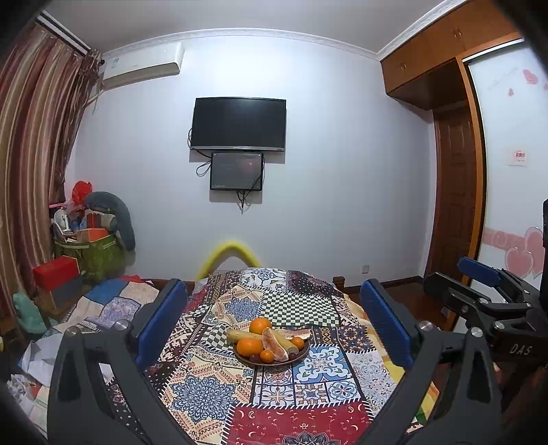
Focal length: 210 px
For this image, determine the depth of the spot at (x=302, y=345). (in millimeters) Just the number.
455
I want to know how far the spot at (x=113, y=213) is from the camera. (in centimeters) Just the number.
133.7
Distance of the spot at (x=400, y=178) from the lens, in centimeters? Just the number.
180.5
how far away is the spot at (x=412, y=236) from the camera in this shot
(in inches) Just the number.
76.2
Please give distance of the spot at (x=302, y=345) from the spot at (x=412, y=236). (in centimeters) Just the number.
206.9
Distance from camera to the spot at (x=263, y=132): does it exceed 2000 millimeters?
Nope.
